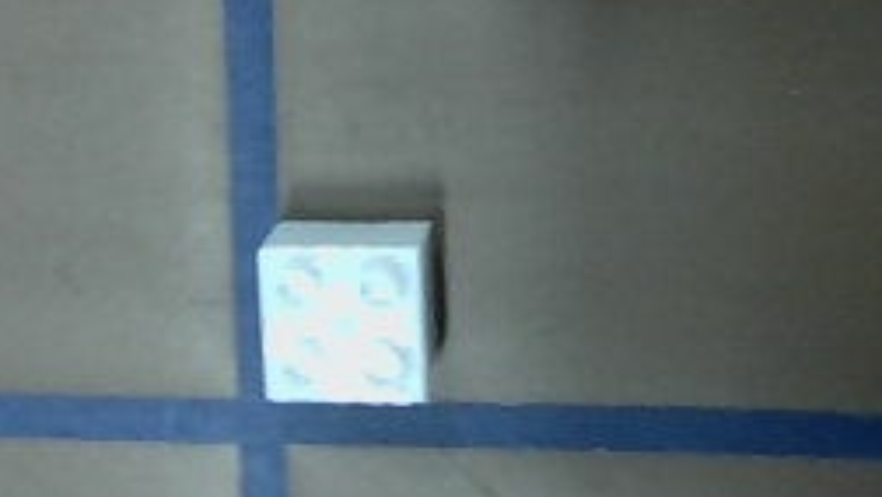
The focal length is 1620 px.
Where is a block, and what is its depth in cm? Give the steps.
Pixel: (344, 288)
Edge pixels: (346, 222), (346, 400)
Apparent size = 400 − 222 = 178 px
Physical size ≈ 3.6 cm
Depth = focal length × physical size ÷ apparent size = 1620 × 3.6 ÷ 178 = 32.8 cm
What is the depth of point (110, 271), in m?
0.344
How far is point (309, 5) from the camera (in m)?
0.332
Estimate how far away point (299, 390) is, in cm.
32.9
